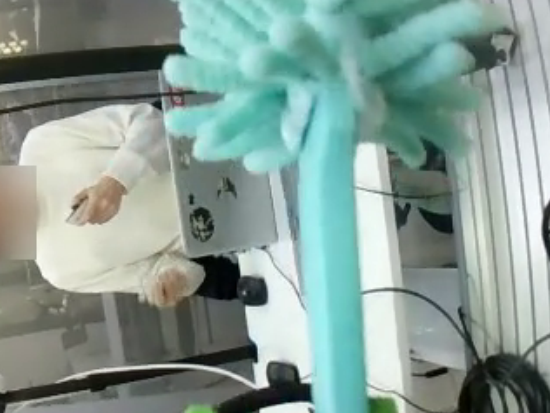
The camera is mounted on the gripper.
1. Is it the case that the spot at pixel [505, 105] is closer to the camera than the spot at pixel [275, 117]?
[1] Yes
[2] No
[2]
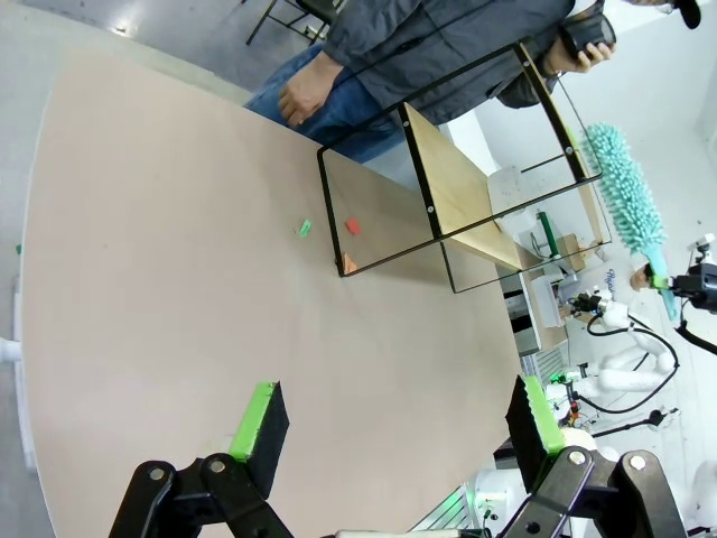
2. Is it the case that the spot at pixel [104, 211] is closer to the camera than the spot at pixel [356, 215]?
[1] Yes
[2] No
[1]
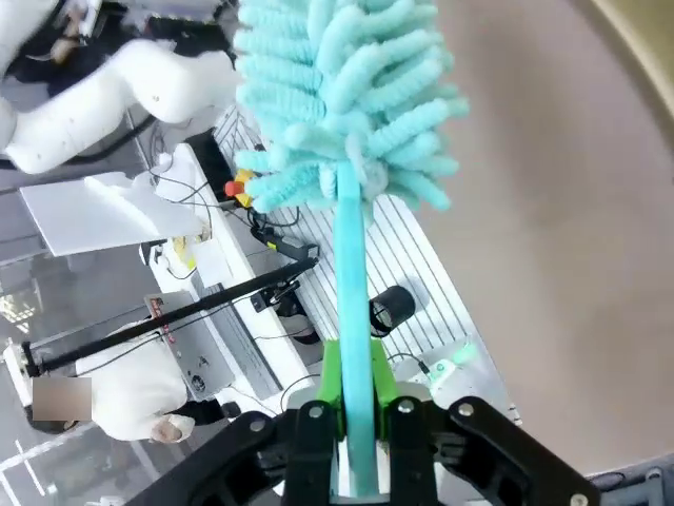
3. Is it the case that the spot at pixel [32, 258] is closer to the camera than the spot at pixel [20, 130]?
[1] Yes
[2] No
[2]
